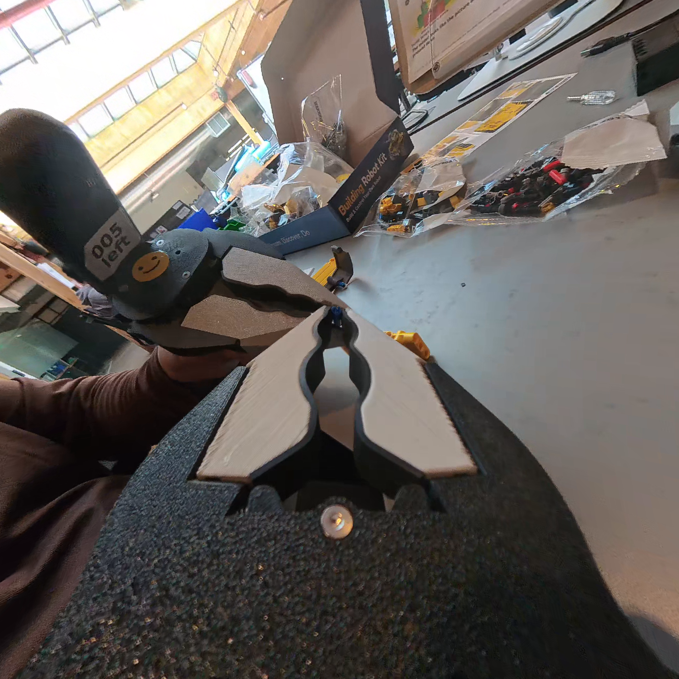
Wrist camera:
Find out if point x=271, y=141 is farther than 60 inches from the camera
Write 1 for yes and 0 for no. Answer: 1
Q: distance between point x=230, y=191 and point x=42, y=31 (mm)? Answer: approximately 3498 millimeters
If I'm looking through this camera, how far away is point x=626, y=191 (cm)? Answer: approximately 17.8 centimeters
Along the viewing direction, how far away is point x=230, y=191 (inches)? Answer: approximately 139.2 inches
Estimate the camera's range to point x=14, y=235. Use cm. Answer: approximately 437.8 centimeters
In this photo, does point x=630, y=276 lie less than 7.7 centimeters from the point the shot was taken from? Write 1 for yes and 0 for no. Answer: 0
